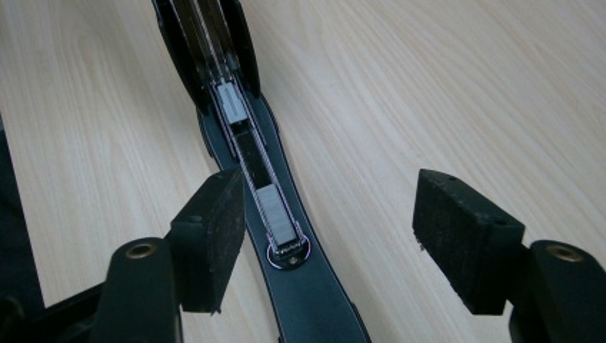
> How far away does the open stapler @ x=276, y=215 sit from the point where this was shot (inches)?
6.9
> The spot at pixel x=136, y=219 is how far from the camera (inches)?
8.3
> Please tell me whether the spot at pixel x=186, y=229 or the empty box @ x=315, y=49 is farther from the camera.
Not in this picture.
